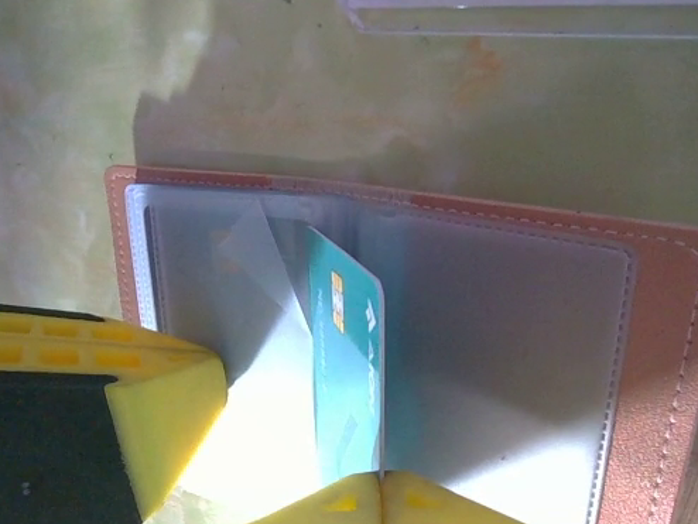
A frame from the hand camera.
Based on this photo, what's the distance between pixel (x=670, y=468) and pixel (x=249, y=134)? Answer in m. Answer in a sentence.
Answer:
My estimate is 0.122 meters.
Which sits closer to the camera, pixel (x=670, y=468) or pixel (x=249, y=134), in this frame? Answer in a sentence.
Answer:
Pixel (x=670, y=468) is nearer the lens.
Range to pixel (x=430, y=439)? Answer in m. Tell me briefly.
Answer:
Roughly 0.129 meters.
Could you work out the distance between pixel (x=693, y=177) and pixel (x=372, y=211)? Answer in m. Answer in a sentence.
Answer:
It comes to 0.065 meters.
Estimate how far from the lens pixel (x=693, y=177) is. Answer in m. Answer in a sentence.
Answer:
The depth is 0.096 meters.
